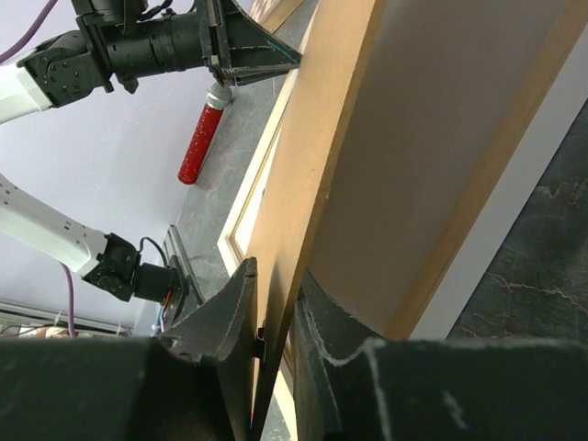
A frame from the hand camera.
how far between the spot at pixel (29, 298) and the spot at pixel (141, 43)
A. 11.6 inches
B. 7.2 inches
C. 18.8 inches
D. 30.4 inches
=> D.
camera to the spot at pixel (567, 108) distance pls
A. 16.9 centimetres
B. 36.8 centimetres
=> A.
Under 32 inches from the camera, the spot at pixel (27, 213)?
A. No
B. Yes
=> B.
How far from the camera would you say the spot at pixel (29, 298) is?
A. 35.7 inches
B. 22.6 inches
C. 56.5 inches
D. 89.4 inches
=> A.
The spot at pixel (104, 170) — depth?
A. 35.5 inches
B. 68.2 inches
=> A.
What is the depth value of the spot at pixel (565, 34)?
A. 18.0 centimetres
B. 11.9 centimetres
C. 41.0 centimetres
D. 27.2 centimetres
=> A.
